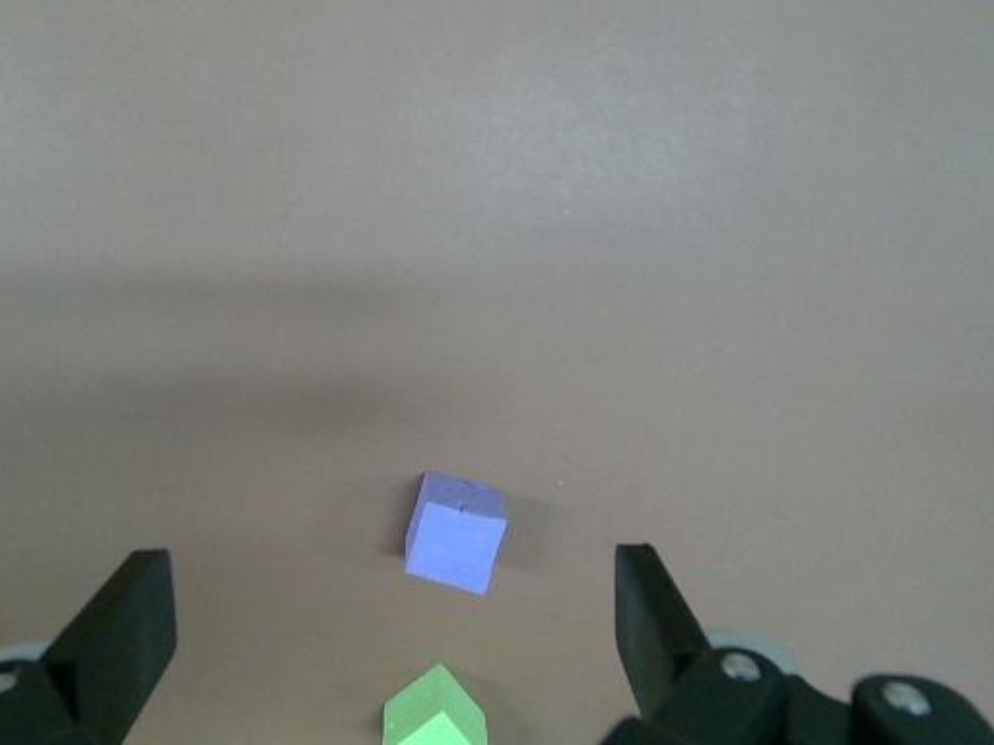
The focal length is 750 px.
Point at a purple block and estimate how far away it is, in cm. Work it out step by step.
Pixel: (455, 530)
Edge pixels: (441, 583), (470, 482)
Span in pixels = sqrt((470 - 441)**2 + (583 - 482)**2) = 105 px
Real span ~ 7.7 cm
Distance = focal length * real span / span in pixels = 750 * 7.7 / 105 = 55.0 cm
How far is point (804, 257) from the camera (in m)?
0.58
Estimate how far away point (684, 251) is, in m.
0.58
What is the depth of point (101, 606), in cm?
12.4
